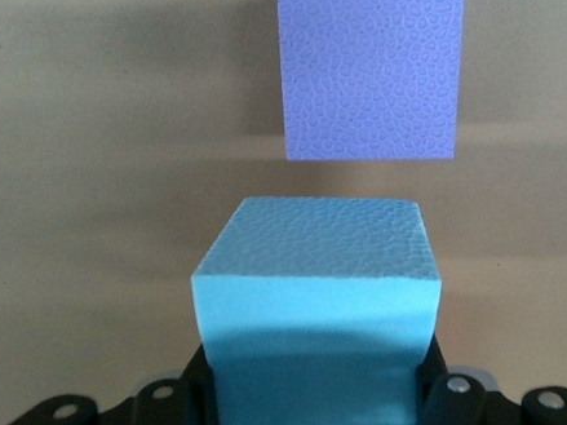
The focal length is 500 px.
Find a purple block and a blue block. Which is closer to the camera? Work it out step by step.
Purple block: pixel (371, 70), depth ≈ 16.6 cm
Blue block: pixel (315, 313), depth ≈ 12.1 cm
Depths: 12.1 < 16.6
Answer: blue block
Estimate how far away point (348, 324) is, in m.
0.123
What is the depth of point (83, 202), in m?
0.251
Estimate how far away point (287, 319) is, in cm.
12.2
